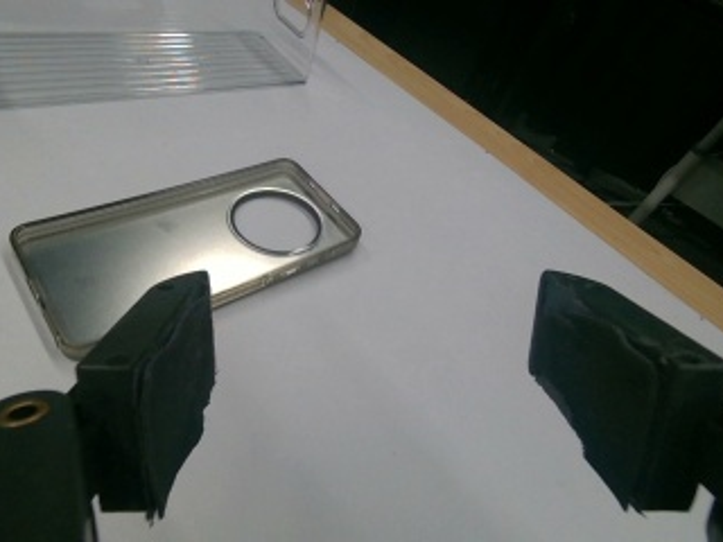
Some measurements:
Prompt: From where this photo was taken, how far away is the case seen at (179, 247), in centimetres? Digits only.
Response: 25.1

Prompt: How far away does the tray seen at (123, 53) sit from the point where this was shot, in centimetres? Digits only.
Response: 35.9

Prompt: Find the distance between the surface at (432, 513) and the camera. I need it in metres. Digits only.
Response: 0.200

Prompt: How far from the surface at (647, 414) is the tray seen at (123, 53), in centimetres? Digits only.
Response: 40.7

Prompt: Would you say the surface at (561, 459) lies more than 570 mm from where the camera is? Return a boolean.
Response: false

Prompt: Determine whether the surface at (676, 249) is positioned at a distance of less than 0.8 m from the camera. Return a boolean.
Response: false

